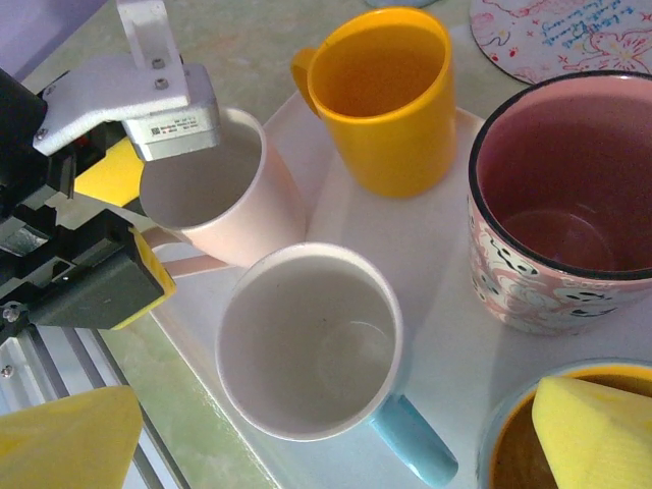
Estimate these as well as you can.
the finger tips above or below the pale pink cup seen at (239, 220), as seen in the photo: below
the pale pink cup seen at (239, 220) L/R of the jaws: left
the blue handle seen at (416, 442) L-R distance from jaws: right by 3.1 centimeters
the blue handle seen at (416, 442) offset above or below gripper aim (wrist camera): down by 5.6 centimeters
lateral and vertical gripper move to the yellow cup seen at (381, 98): right by 3.7 centimeters and up by 4.8 centimeters
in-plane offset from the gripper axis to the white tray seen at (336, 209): right by 0.4 centimeters and down by 3.1 centimeters
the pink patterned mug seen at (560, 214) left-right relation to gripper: right
